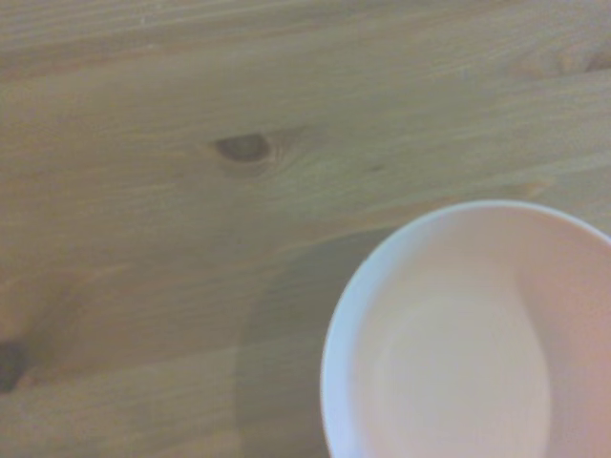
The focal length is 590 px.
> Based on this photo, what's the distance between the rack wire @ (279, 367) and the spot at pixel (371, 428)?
rack wire not found
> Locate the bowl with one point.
(477, 343)
